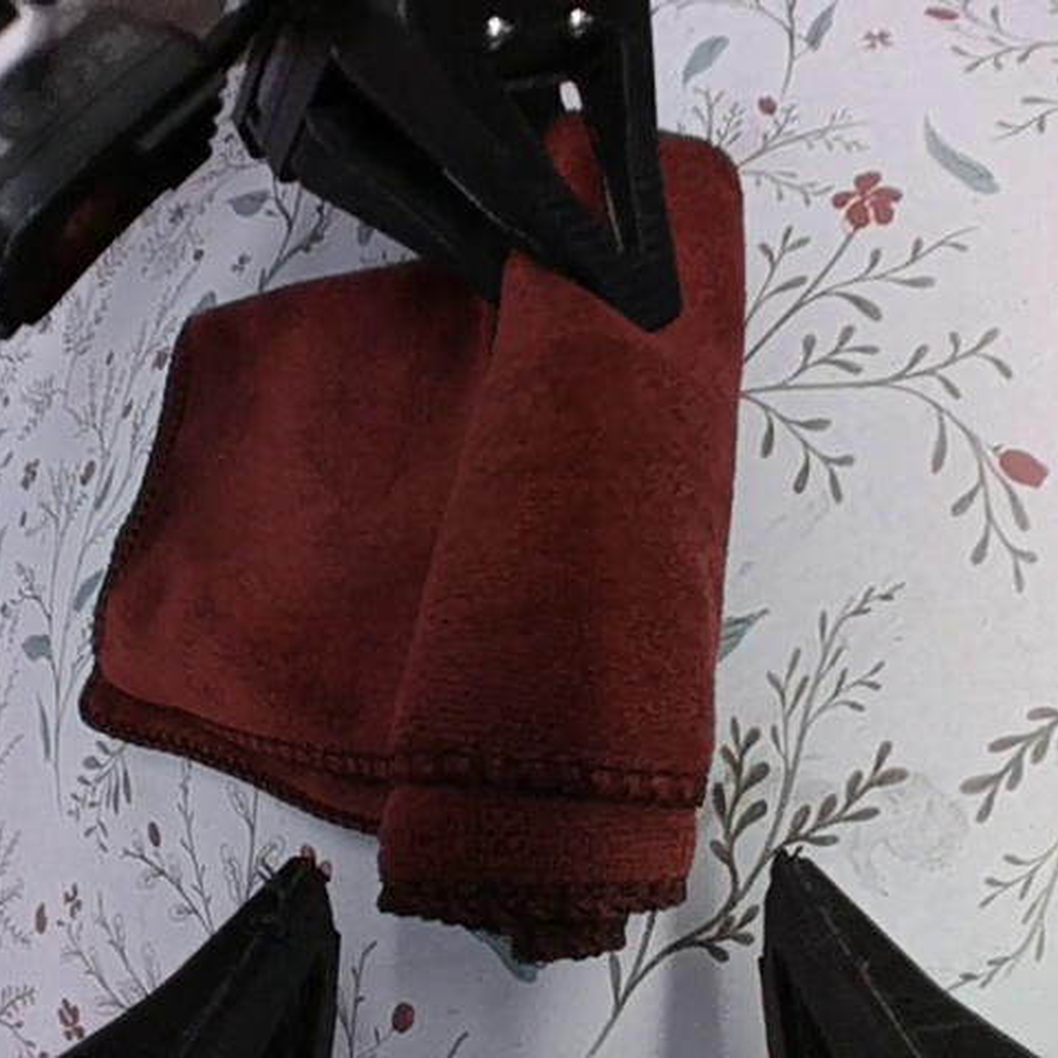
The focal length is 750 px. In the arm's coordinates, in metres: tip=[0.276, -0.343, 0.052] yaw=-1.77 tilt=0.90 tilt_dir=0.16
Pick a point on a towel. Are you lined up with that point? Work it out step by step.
Towel: at (389, 527)
Where the gripper would land if lowered straight down: (549, 898)
Error right in the picture ≈ -0.058 m
Error up in the picture ≈ 0.075 m
Picture right, in the arm's axes = (cos(yaw), sin(yaw)) = (cos(-1.77), sin(-1.77)) = (-0.198, -0.980)
Picture up, in the arm's axes = (-sin(yaw), cos(yaw)) = (0.980, -0.198)
Move = error right × picture right + error up × picture up = -0.058 × (-0.198, -0.980) + 0.075 × (0.980, -0.198) = (0.085, 0.042) m
Target = tip + move = (0.276, -0.343) + (0.085, 0.042) = (0.361, -0.301) m
Length of the move = √(0.085² + 0.042²) = 0.095 m
Lined up (within 0.02 m)? 0.095 ≥ 0.02, so no
